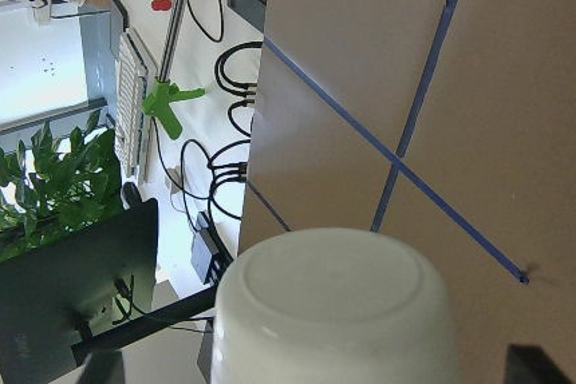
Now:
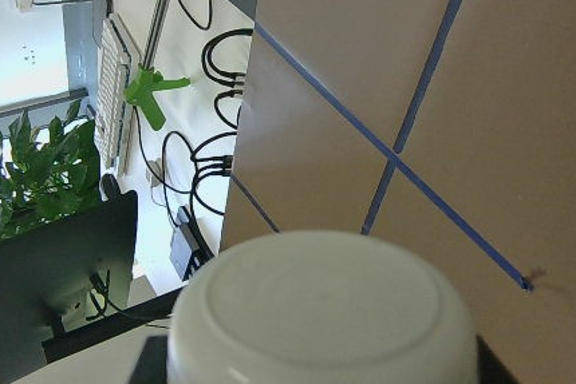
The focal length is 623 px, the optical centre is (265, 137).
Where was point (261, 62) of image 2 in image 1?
[271, 73]
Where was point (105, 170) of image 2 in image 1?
[125, 178]
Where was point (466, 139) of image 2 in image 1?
[463, 143]
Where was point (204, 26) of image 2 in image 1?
[216, 38]
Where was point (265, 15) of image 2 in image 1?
[273, 29]
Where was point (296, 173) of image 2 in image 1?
[307, 178]
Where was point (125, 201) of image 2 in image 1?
[146, 208]
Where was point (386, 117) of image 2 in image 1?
[388, 124]
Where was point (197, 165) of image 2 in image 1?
[214, 172]
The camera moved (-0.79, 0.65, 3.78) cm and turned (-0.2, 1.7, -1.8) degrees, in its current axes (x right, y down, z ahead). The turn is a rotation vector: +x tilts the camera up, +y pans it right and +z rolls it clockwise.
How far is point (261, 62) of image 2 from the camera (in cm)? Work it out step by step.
In image 1: (271, 73)
Lens distortion: small
With the camera's turn undone = (271, 73) rotated by (0.2, -1.7, 1.8) degrees = (255, 71)
Parallax in y = 71 − 62 = 9 px, too small to triangulate
Depth by eye ≈ 71.7 cm
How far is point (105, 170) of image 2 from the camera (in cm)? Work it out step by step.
In image 1: (125, 178)
Lens distortion: small
With the camera's turn undone = (125, 178) rotated by (0.2, -1.7, 1.8) degrees = (104, 171)
Parallax in x = 104 − 105 = -1 px, too small to triangulate
Depth by eye ≈ 164.9 cm
